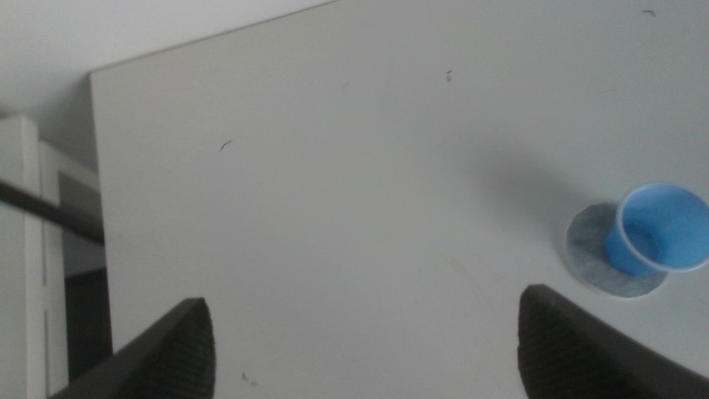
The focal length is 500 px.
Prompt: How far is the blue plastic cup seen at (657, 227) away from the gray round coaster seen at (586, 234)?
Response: The distance is about 5.4 cm.

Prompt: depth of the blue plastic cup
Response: That's 41.9 cm.

